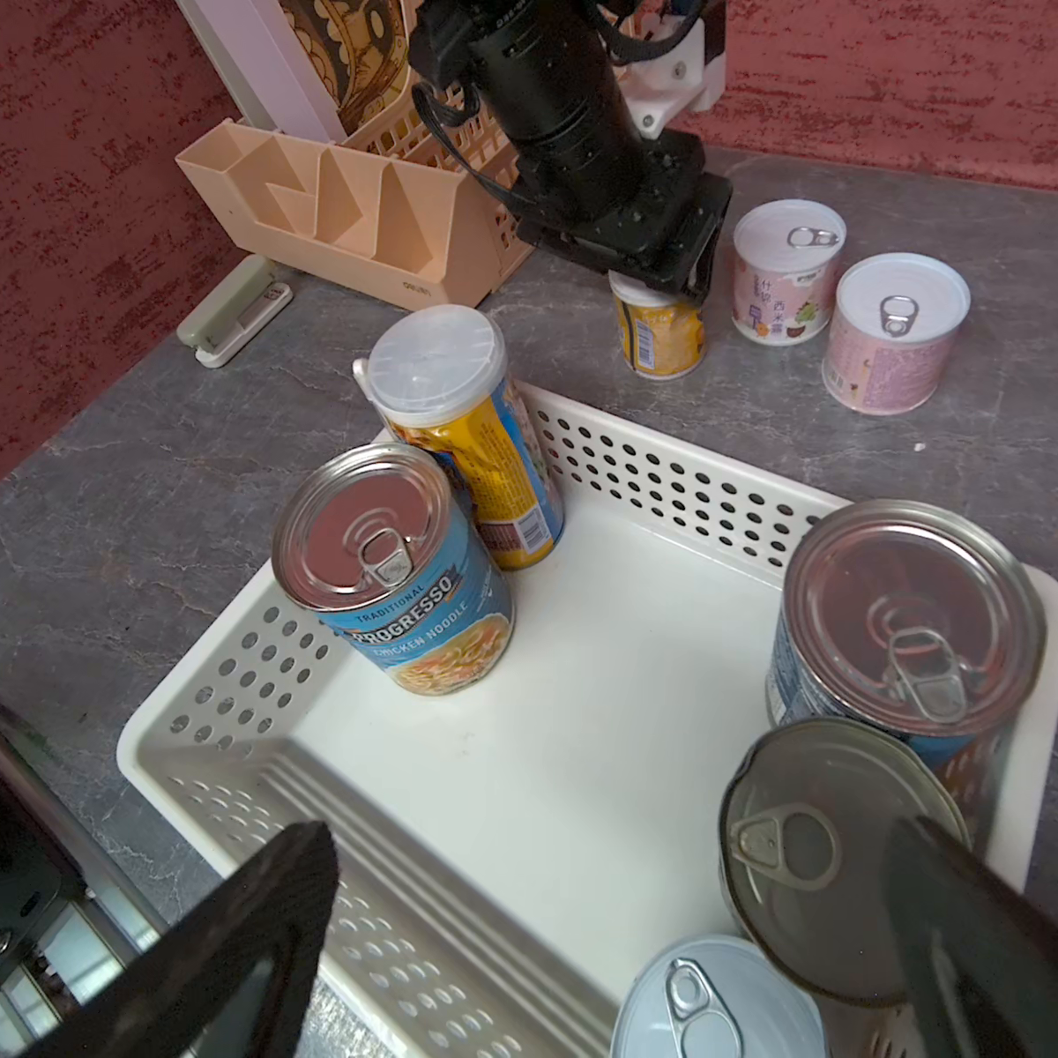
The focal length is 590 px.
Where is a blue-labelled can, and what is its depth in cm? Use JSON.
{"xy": [383, 560], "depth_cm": 26.5}
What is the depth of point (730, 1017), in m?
0.199
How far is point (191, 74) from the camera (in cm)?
58.2
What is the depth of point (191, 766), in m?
0.289
